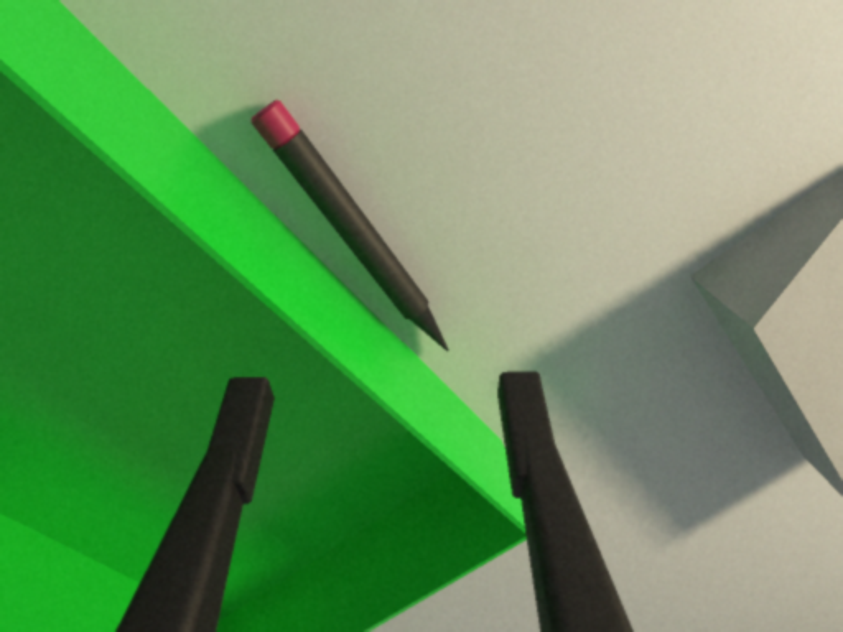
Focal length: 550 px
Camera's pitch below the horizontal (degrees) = 59 deg
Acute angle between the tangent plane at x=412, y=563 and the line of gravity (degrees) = 0 deg
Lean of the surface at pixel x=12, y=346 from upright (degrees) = 90 deg
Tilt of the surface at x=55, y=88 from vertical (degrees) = 0 deg
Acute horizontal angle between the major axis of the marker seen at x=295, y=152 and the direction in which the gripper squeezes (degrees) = 59 deg
